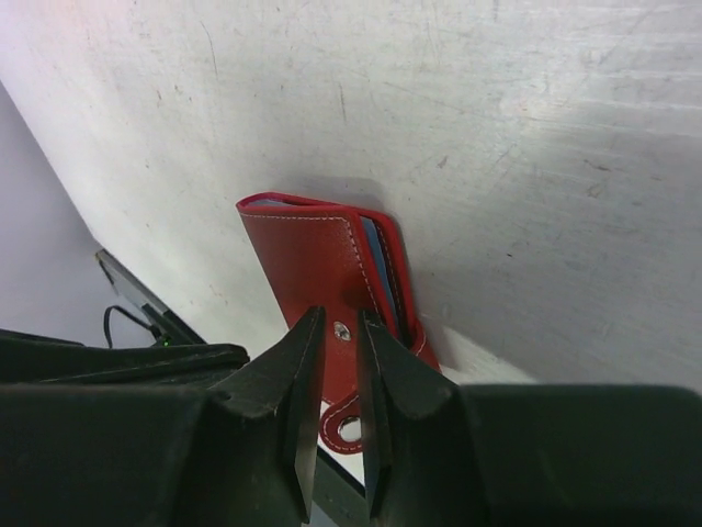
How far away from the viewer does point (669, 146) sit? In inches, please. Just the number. 3
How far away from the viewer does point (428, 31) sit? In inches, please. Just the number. 4
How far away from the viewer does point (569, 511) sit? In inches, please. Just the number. 1
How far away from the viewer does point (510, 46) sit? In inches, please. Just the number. 3
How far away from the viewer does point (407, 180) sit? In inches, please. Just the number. 5
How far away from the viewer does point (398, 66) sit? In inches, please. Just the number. 4
